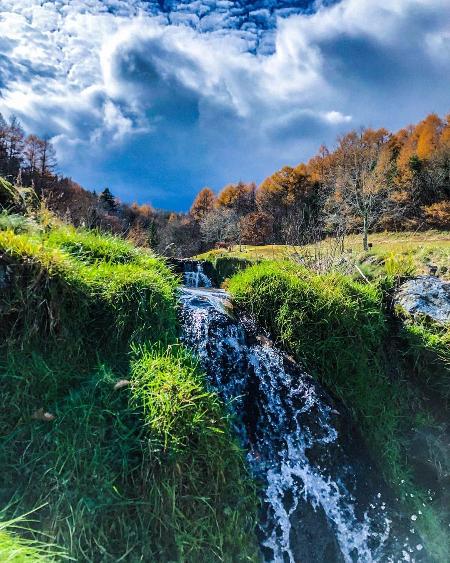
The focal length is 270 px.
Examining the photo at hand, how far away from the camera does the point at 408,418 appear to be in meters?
3.26

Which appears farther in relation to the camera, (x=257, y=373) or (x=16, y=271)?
(x=257, y=373)

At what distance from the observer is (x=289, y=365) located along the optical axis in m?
3.22

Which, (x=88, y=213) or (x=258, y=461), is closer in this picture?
(x=258, y=461)

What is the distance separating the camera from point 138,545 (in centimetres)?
159

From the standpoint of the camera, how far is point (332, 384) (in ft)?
10.5

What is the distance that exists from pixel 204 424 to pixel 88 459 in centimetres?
76

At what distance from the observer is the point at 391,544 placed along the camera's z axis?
7.32 ft

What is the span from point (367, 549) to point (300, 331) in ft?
6.54

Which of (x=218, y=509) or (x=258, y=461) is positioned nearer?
(x=218, y=509)

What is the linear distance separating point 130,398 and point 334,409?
7.05 feet

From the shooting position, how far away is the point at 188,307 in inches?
143

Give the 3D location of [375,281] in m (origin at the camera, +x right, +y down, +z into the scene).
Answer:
(2.49, 0.00, 4.48)

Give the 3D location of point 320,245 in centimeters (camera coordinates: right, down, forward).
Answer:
(177, -66, 502)

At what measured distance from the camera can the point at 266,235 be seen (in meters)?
39.1

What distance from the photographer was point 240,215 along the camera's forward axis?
4516 cm

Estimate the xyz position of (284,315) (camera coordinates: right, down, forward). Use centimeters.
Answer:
(80, 45, 364)

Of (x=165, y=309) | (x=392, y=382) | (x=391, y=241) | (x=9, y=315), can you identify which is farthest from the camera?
(x=391, y=241)

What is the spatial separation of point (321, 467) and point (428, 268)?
5.20 metres

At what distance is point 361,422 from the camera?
3.04 m

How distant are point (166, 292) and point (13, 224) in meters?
1.59

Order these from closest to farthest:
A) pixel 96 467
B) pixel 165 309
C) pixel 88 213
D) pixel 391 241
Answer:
pixel 96 467 → pixel 165 309 → pixel 88 213 → pixel 391 241

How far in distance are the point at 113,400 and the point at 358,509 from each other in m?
2.28
